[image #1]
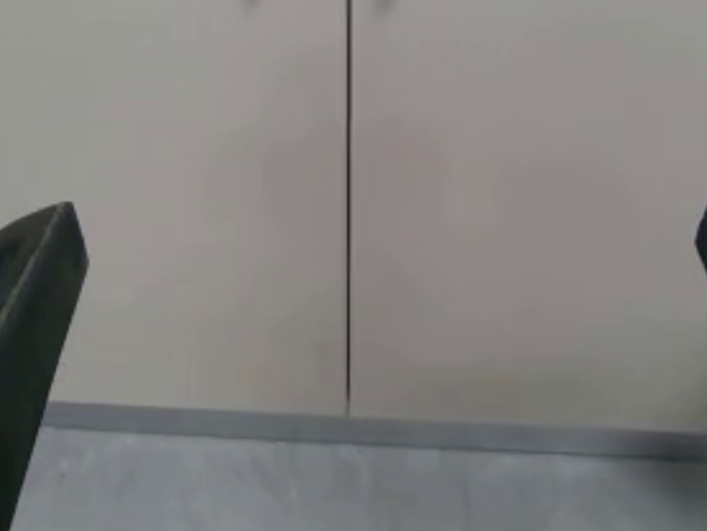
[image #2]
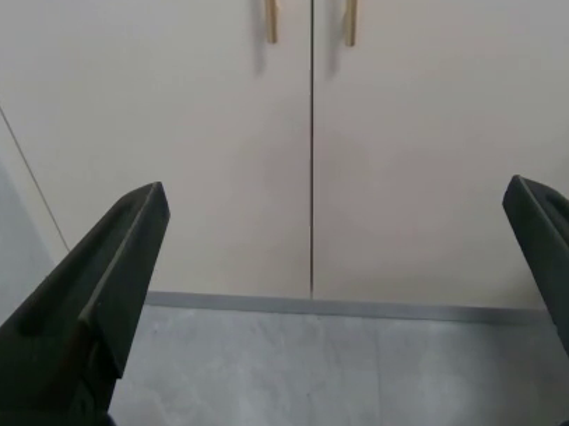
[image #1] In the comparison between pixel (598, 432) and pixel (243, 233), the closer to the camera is pixel (243, 233).
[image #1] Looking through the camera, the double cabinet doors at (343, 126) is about 55.7 cm away.
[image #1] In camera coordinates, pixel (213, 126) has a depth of 56.2 cm.
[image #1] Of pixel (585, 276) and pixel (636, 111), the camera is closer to pixel (636, 111).
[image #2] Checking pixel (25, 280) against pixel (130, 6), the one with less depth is pixel (130, 6).
